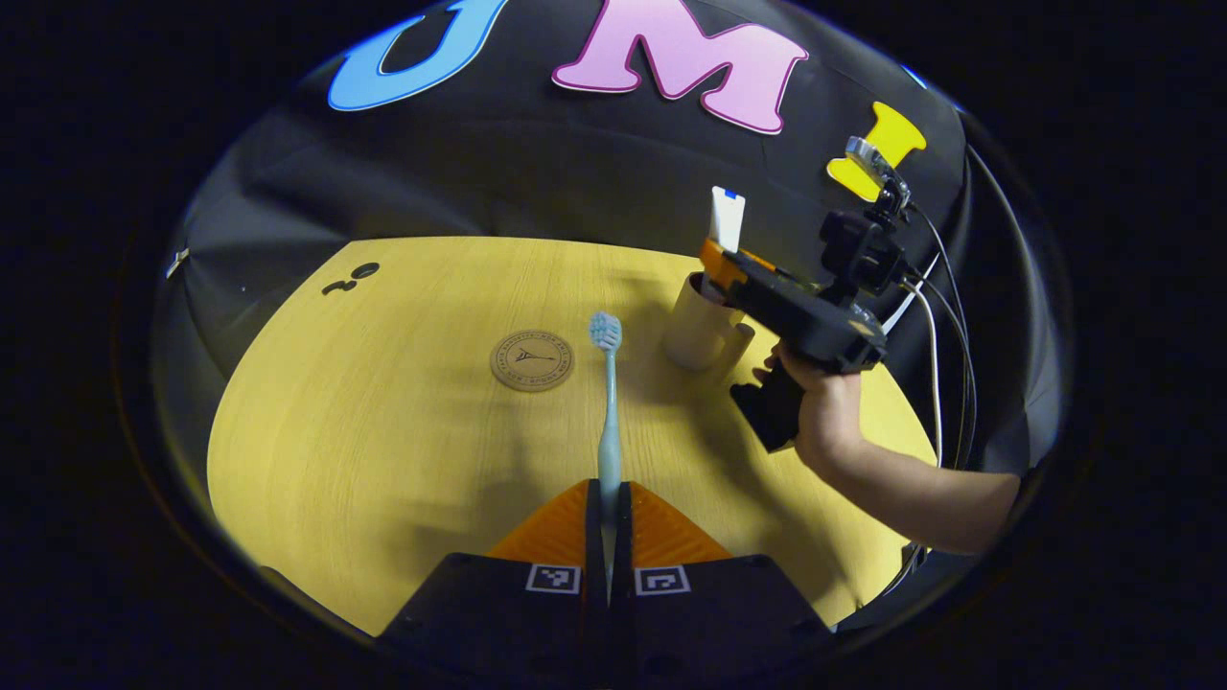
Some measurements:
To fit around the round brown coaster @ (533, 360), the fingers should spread 8.6cm.
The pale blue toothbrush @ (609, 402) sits 15.6cm from the camera.
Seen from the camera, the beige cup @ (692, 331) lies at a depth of 31.8cm.
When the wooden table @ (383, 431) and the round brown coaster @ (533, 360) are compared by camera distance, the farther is the round brown coaster.
